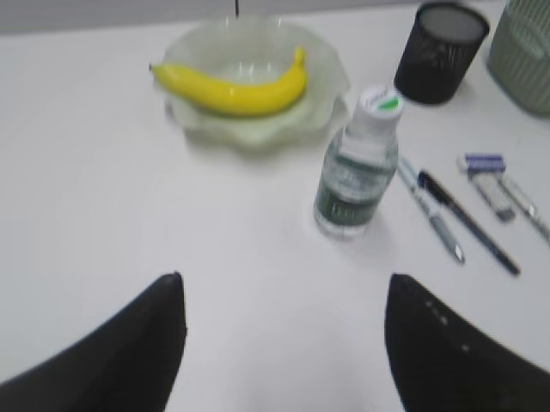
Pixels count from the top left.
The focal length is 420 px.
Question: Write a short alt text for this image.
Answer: A robot gripper faces a white table with a banana in a bowl, a bottle and some pens.

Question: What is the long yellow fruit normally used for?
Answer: Eating, usually as a snack.

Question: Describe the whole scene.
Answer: A white tabletop holds a pale bowl with a banana, a clear bottle with a white cap, and several pens or similar slim items on the right. A black cup-like container and part of a green container sit near the top right corner. Two dark gripper fingers reach in from the bottom edge.

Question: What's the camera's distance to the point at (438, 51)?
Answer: 0.463 m

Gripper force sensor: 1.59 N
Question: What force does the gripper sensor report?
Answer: 1.59 N

